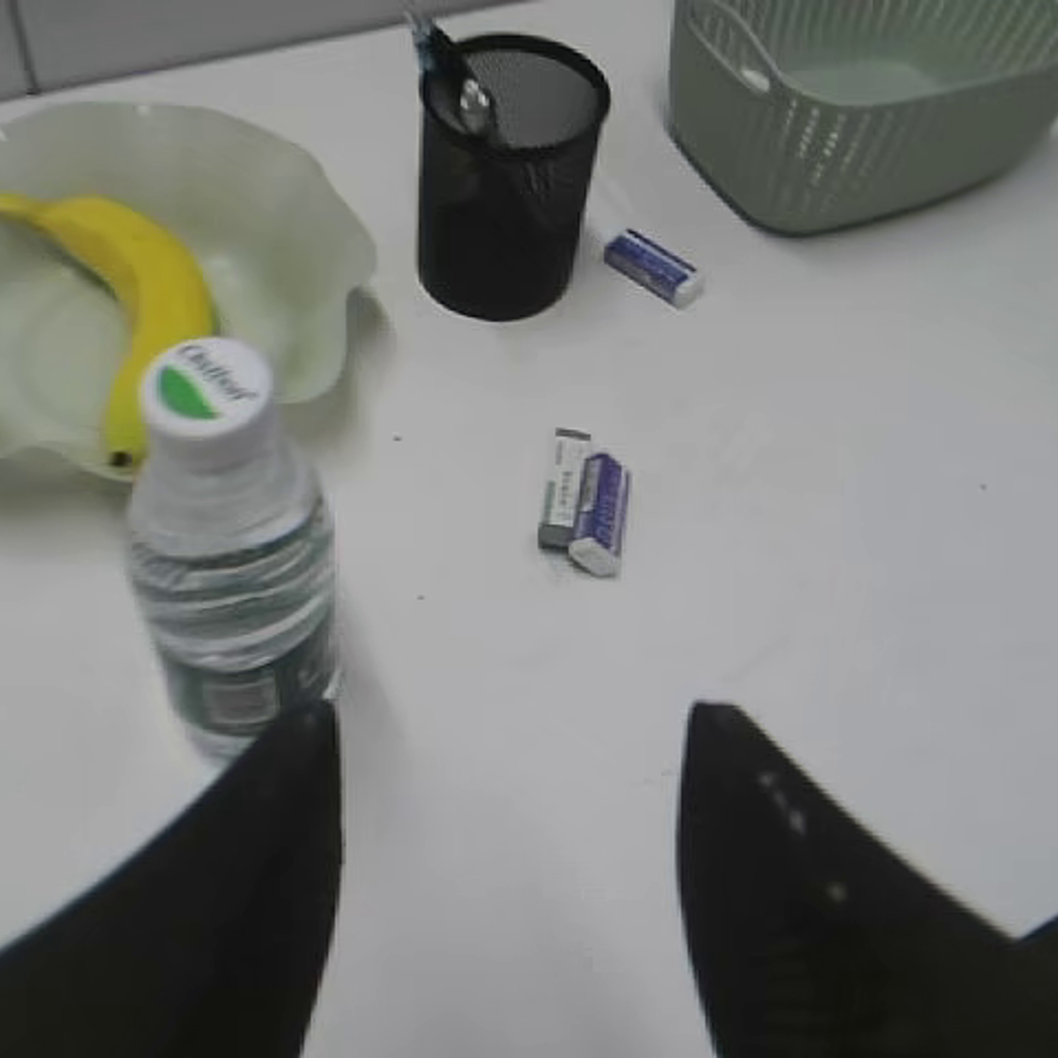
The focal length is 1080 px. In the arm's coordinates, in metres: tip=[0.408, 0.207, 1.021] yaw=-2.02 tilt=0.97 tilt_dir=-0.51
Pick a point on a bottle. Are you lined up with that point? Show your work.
Bottle: pixel (228, 516)
Spot straight below the gripper: below the picture
Offset right in the picture: about -0.060 m
Offset up in the picture: about 0.110 m
Picture right, in the arm's axes = (cos(yaw), sin(yaw)) = (cos(-2.02), sin(-2.02)) = (-0.434, -0.901)
Picture up, in the arm's axes = (-sin(yaw), cos(yaw)) = (0.901, -0.434)
Move = offset right * picture right + offset up * picture up = -0.060 * (-0.434, -0.901) + 0.110 * (0.901, -0.434) = (0.125, 0.006) m
New position = tip + move = (0.408, 0.207) + (0.125, 0.006) = (0.533, 0.213) m
Distance to move = sqrt(0.125^2 + 0.006^2) = 0.125 m
Lined up (within 0.02 m)? 0.125 >= 0.02, so no
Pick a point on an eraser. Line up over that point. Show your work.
Eraser: pixel (596, 545)
Spot straight below the gripper: below the picture
Offset right in the picture: about 0.059 m
Offset up in the picture: about 0.184 m
Picture right, in the arm's axes = (cos(yaw), sin(yaw)) = (cos(-2.02), sin(-2.02)) = (-0.434, -0.901)
Picture up, in the arm's axes = (-sin(yaw), cos(yaw)) = (0.901, -0.434)
Move = offset right * picture right + offset up * picture up = 0.059 * (-0.434, -0.901) + 0.184 * (0.901, -0.434) = (0.140, -0.133) m
New position = tip + move = (0.408, 0.207) + (0.140, -0.133) = (0.548, 0.074) m
Distance to move = sqrt(0.140^2 + (-0.133)^2) = 0.193 m
Lined up before the move (within 0.02 m)? 0.193 >= 0.02, so no
